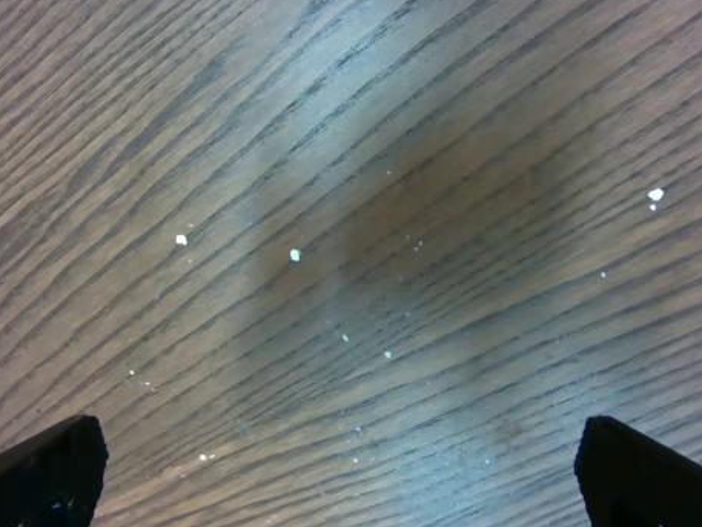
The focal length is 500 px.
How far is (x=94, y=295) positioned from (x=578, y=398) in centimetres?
18.6

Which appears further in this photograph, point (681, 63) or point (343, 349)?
point (343, 349)

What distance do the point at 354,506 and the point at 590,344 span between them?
11.3 cm

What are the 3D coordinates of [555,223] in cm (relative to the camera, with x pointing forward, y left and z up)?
(16.5, -6.7, 1.3)

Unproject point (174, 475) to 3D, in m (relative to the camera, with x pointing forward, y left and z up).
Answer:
(0.211, 0.076, -0.091)

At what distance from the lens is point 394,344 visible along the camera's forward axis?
18.3 centimetres

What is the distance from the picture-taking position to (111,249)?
0.185 m

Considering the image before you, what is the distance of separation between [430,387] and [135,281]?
119 mm

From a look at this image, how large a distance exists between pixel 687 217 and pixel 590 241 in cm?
2.9

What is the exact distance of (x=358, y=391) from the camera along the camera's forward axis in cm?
19.0

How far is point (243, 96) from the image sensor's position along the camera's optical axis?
164mm

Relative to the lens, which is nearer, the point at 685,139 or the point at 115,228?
the point at 685,139

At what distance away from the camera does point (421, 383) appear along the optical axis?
18.7 cm

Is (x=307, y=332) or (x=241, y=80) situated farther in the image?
(x=307, y=332)

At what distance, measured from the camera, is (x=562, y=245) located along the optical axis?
0.167 meters

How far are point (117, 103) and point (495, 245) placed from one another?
0.138 m

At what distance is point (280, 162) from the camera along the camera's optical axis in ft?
0.555

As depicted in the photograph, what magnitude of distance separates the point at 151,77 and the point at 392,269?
0.105m

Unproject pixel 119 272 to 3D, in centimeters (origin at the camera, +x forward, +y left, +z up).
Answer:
(18.7, 8.9, -0.4)

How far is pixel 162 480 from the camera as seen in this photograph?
212 millimetres

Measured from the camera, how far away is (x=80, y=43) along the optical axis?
0.165m
